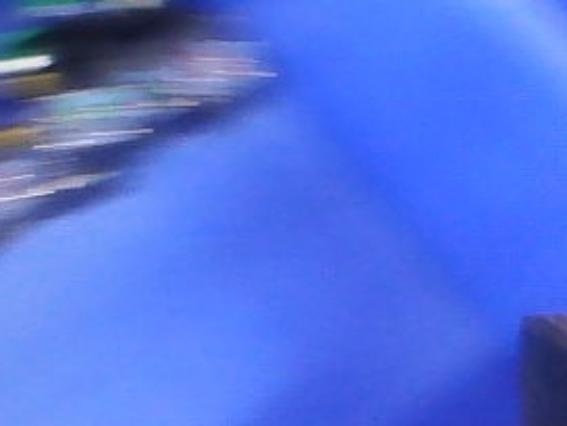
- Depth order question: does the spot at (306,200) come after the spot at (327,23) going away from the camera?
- Yes
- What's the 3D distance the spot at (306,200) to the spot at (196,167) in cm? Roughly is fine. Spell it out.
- Five centimetres
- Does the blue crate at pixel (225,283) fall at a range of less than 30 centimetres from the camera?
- No
